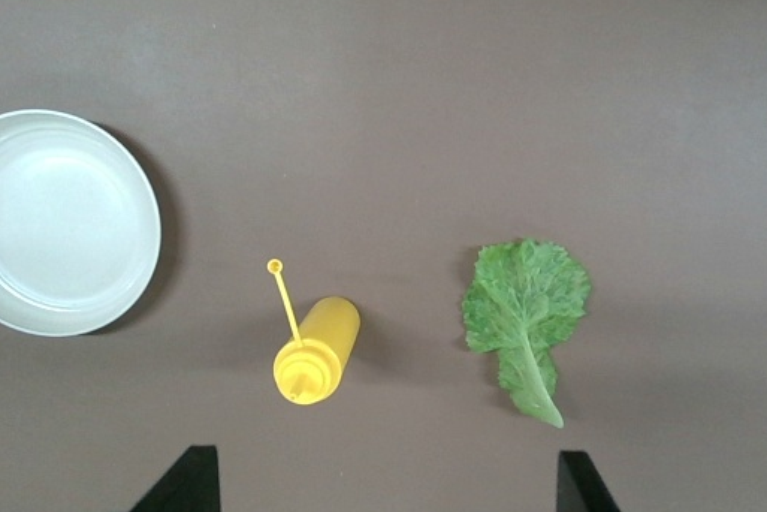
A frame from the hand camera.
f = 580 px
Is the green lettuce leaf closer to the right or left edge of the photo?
Right
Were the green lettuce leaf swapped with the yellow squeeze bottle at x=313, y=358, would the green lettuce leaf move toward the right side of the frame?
No
